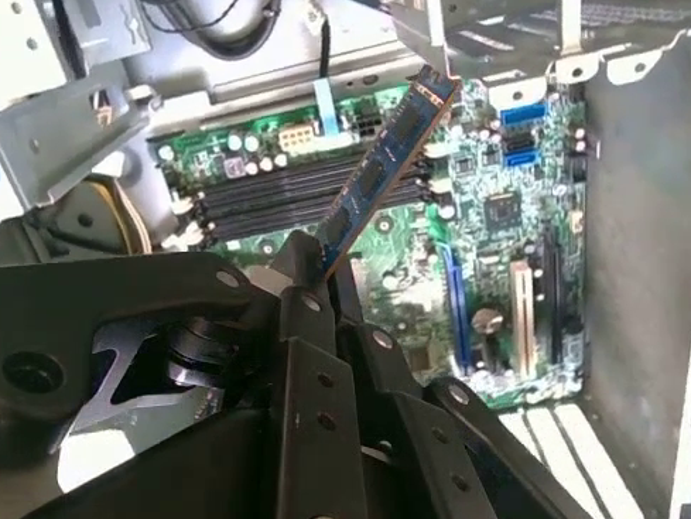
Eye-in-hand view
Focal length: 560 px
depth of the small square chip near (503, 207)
33.7 centimetres

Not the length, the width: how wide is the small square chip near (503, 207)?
2.1 centimetres

